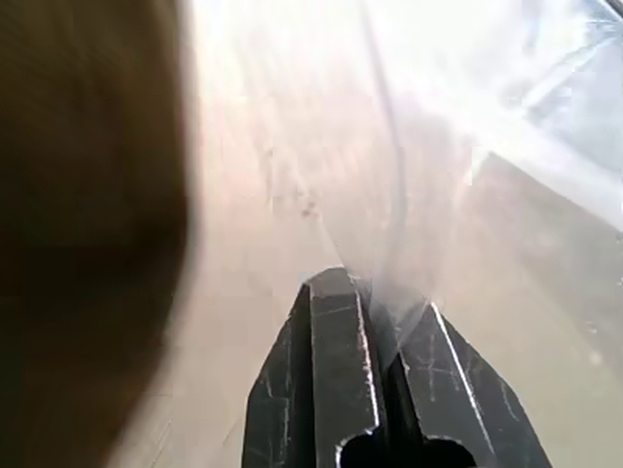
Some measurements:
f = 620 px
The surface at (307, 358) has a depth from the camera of 7.4 cm.
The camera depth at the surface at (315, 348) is 7.4 cm.
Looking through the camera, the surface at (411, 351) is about 7.5 cm away.
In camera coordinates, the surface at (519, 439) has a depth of 6.5 cm.
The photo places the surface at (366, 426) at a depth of 6.3 cm.
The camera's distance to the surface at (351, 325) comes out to 7.8 cm.
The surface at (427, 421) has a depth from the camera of 6.5 cm.
